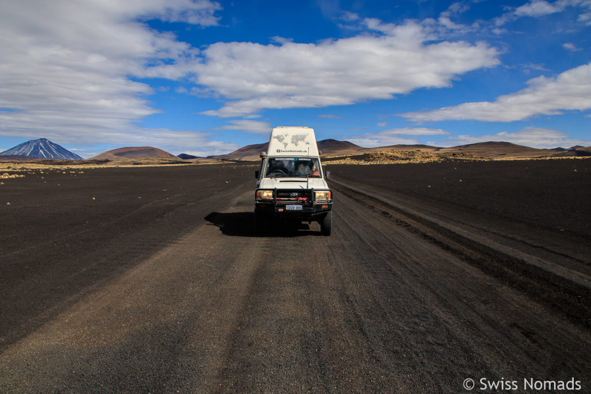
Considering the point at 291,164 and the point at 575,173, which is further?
the point at 575,173

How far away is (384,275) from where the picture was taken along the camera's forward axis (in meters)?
5.35

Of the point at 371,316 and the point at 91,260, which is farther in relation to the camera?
the point at 91,260

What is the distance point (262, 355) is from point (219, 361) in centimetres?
40

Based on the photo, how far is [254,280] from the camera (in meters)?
5.10

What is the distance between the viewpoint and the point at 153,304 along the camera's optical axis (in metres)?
4.21

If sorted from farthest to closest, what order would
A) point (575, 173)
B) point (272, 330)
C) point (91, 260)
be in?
point (575, 173) > point (91, 260) > point (272, 330)

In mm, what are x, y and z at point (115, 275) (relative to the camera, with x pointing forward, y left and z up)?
(5391, 2916, -1273)

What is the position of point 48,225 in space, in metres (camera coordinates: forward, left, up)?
(9.73, 7.22, -0.84)

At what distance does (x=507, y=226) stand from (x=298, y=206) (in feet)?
19.9

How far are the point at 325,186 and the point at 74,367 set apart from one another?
657cm

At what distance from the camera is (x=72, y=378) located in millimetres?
2764

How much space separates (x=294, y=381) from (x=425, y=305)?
223 cm

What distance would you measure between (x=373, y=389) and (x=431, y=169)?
43.3 metres

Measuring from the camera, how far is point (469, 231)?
8.70m

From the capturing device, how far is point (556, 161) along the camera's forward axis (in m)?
43.6

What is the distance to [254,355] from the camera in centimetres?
306

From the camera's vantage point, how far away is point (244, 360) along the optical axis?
299cm

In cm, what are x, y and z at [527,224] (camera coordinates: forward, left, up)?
(954, -665, -78)

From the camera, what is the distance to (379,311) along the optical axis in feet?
13.2

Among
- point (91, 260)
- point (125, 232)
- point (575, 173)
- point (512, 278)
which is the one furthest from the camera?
point (575, 173)

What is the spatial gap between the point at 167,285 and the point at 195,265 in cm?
101

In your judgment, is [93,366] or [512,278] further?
[512,278]
